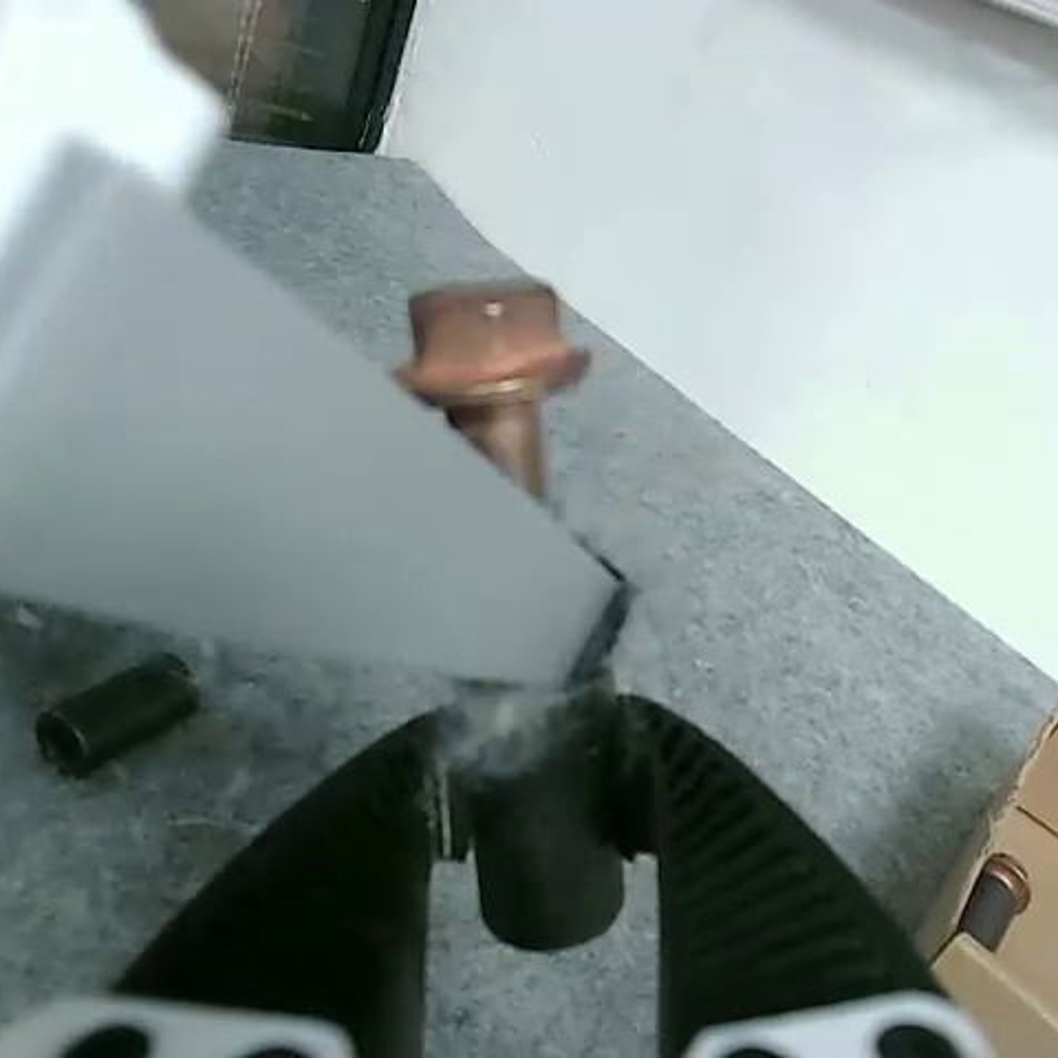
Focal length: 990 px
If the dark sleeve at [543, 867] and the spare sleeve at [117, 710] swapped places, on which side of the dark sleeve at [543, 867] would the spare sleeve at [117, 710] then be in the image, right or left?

right

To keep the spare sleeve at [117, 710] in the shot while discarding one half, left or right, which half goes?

right

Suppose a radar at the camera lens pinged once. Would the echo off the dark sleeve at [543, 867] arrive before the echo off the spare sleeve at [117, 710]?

yes

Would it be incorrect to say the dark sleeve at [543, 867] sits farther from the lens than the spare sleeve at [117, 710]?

yes

